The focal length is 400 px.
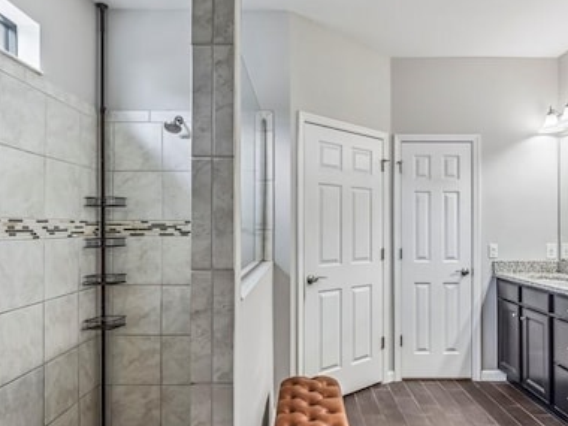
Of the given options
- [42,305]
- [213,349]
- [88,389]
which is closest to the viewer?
[213,349]

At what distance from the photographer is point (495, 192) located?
3.36 metres

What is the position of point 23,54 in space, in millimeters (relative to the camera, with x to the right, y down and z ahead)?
(-1285, -780, 2121)

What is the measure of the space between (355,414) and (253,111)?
6.83 feet

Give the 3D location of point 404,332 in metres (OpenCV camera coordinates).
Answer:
(1.02, 1.01, 3.28)

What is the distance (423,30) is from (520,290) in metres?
2.08

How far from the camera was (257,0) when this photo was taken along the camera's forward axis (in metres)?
2.63

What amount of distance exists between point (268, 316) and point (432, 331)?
1.74 m

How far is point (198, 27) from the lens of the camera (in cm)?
119

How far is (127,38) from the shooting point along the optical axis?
2674 mm

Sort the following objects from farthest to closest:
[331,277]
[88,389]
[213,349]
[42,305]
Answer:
[331,277], [88,389], [42,305], [213,349]

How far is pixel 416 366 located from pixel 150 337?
2152 mm

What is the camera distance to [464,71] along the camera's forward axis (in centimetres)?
341

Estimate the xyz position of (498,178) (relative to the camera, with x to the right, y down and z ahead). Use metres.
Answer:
(1.84, -0.29, 3.36)

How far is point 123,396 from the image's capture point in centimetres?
251

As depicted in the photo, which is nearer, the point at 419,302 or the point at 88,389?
the point at 88,389

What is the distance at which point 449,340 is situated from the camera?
327 cm

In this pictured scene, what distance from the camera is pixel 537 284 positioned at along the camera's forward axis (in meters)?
2.70

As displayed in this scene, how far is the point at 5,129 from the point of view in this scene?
1.84m

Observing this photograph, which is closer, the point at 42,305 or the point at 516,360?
the point at 42,305

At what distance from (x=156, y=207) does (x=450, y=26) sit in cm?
241

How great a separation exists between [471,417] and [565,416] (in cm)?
56

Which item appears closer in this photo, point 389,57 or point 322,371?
point 322,371
